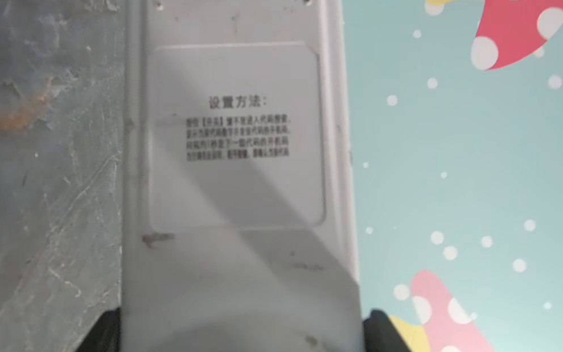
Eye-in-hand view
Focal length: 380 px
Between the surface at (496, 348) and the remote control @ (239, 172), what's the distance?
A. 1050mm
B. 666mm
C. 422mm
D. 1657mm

B

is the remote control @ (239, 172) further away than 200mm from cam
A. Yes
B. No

B

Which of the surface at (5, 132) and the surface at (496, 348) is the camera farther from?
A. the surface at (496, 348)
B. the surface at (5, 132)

A

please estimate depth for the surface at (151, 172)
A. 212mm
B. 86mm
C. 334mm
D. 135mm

B

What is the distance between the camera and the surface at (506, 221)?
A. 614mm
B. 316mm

A

